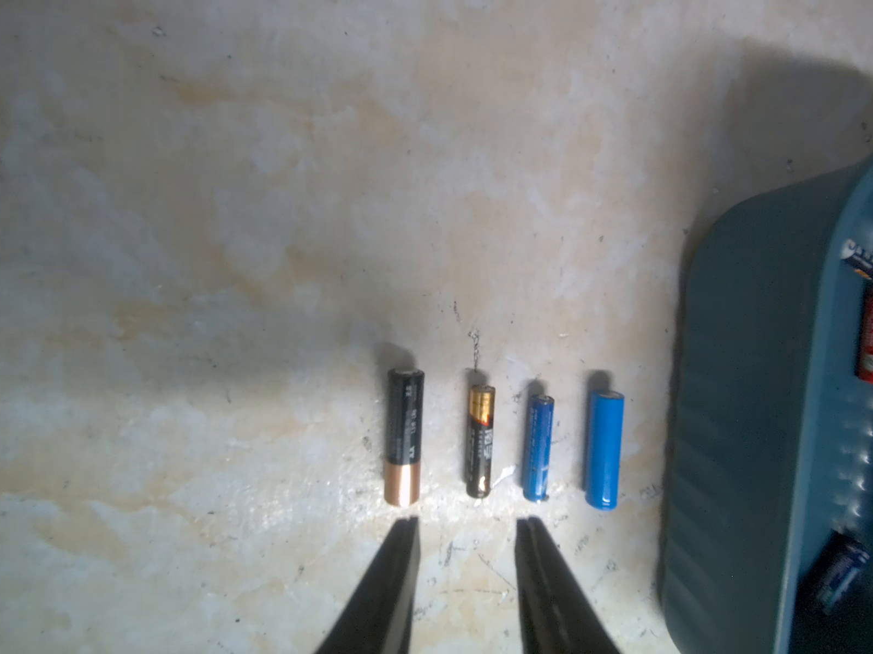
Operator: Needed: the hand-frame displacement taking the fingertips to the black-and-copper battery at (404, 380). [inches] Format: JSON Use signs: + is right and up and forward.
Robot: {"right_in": -1.1, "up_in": 0.5, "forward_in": 1.9}
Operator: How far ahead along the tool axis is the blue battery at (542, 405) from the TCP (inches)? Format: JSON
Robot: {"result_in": 2.4}
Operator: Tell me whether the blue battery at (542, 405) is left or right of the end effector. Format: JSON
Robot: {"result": "right"}
